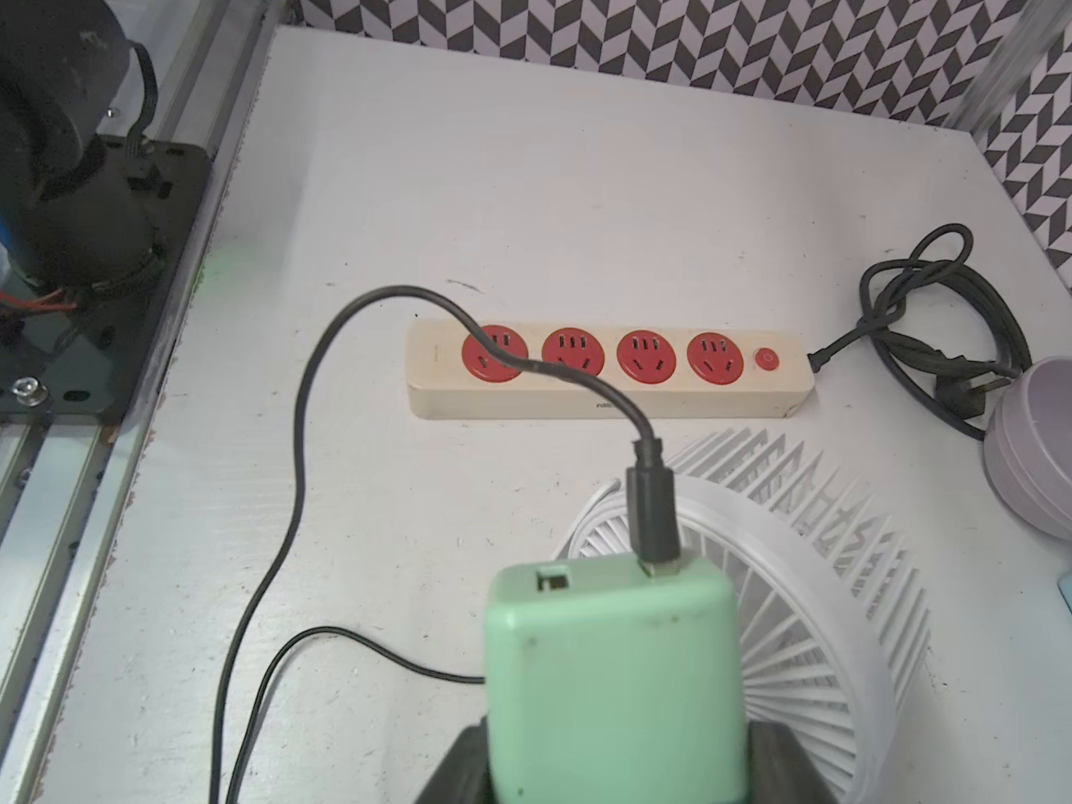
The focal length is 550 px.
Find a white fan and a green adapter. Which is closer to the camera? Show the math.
White fan: pixel (793, 527), depth ≈ 17.1 cm
Green adapter: pixel (613, 658), depth ≈ 7.9 cm
Compare the depths: 7.9 < 17.1
Answer: green adapter
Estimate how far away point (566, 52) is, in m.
0.554
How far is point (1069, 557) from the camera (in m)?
0.362
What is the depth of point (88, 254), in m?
0.285
